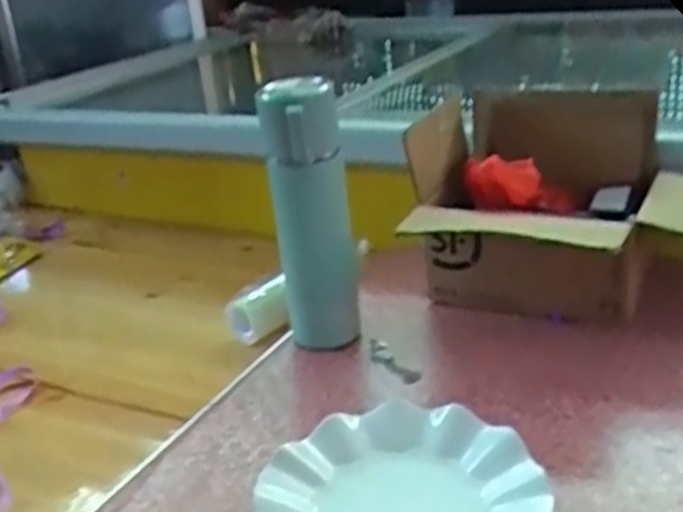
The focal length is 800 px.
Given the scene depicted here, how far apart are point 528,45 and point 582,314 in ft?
4.348

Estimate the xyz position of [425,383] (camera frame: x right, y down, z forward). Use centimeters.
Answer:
(7.0, 10.7, 67.1)

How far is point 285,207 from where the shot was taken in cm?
67.5

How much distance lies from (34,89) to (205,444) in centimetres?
107.2

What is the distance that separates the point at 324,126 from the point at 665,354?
0.344m

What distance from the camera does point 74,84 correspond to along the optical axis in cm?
145.7

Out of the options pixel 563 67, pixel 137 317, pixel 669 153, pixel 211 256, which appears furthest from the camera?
pixel 563 67

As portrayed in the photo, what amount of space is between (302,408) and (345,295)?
13.4 centimetres

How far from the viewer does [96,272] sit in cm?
106.3

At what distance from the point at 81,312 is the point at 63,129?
301 millimetres

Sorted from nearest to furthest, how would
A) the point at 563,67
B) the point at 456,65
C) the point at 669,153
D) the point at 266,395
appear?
the point at 266,395, the point at 669,153, the point at 456,65, the point at 563,67

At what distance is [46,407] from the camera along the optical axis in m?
0.754

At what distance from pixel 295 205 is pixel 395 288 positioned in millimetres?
207

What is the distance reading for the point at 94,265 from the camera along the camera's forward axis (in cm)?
108.0

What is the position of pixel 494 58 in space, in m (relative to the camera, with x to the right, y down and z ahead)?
(0.362, -0.465, 1.879)

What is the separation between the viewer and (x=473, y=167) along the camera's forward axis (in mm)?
746

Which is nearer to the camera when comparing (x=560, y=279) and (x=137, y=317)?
(x=560, y=279)

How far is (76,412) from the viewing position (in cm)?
76.4

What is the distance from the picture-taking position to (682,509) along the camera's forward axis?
20.18 inches

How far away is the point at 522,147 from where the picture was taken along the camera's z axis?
2.589 ft

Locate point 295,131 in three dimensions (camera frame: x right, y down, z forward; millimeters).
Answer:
(-36, -97, 625)

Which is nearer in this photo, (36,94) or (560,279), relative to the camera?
(560,279)

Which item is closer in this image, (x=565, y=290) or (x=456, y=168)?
(x=565, y=290)
